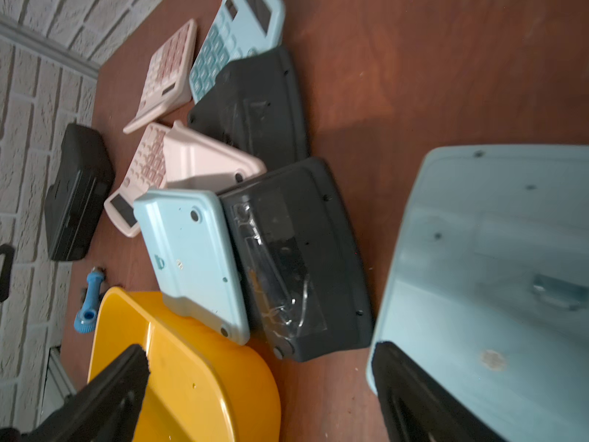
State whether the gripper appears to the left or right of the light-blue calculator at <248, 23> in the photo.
right

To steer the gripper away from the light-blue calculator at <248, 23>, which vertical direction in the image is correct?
down

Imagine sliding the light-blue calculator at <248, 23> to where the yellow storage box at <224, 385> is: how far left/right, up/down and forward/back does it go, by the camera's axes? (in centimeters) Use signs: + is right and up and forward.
(-1.3, -27.1, -6.5)

